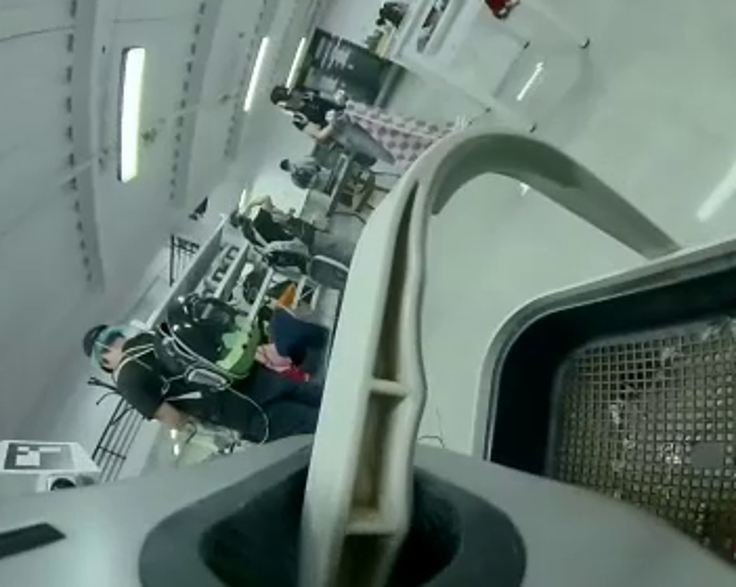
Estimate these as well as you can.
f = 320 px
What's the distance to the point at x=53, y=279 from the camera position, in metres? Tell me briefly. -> The z-distance from the camera to the point at x=53, y=279 is 2.315 m.
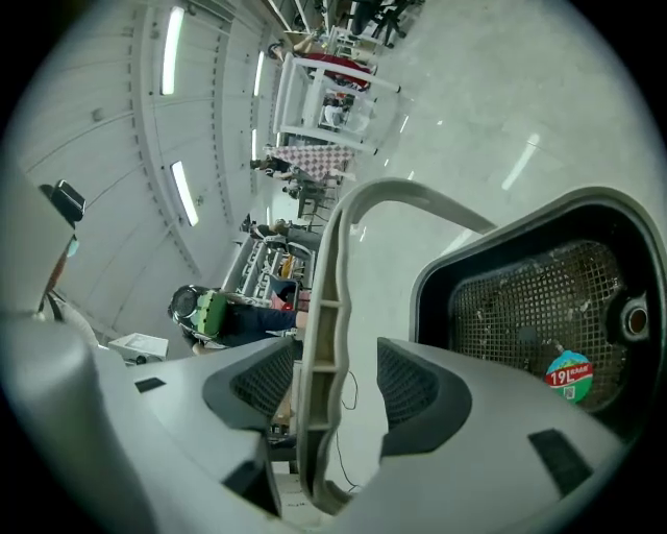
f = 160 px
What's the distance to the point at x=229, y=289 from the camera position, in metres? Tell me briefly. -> The z-distance from the camera to the point at x=229, y=289 is 2.921 m.
